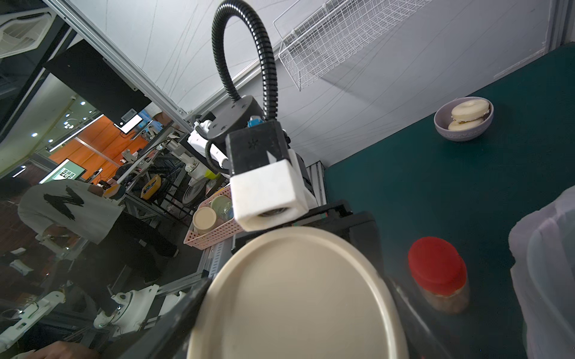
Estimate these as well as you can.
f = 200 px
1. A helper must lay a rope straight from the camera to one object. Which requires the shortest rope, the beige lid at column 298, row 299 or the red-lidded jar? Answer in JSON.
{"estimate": "the beige lid"}
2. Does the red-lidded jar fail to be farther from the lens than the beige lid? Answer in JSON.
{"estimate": "no"}
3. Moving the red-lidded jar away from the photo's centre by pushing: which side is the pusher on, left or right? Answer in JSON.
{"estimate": "left"}
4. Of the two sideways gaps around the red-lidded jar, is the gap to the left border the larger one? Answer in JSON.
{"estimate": "yes"}
